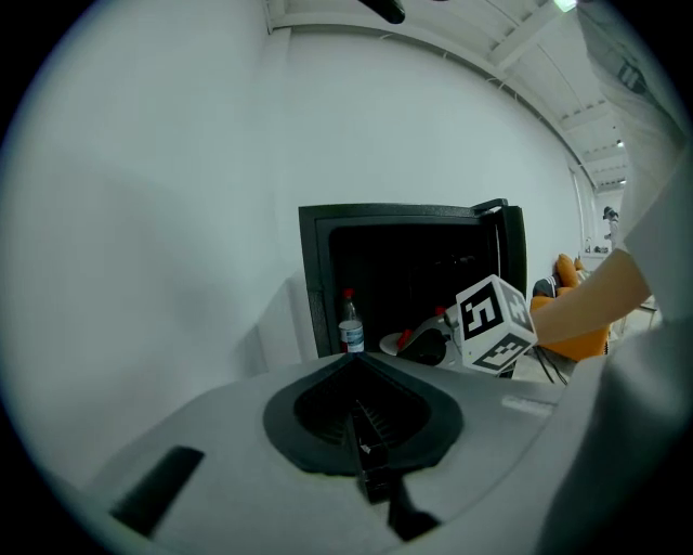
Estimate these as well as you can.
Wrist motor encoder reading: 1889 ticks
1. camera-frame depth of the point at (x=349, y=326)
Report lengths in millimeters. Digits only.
403
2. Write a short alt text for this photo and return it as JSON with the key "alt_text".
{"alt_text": "Fisheye view of an open black compartment against a white wall, with a clear red-capped bottle at its front and a marker cube near a person's arm."}
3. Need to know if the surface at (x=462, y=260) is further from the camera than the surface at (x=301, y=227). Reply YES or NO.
YES
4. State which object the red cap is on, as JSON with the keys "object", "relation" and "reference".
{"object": "red cap", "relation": "on", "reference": "clear bottle"}
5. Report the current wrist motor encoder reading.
The wrist motor encoder reads 1889 ticks.
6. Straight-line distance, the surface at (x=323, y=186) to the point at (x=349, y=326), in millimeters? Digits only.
509
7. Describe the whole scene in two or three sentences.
A wide fisheye view shows a white-walled room with an open, dark box-like compartment that has a bottle with a red cap at its front. On the right, a person's arm is near a white cube printed with black square markers. Orange furniture or cushions can be seen in the background on the right.
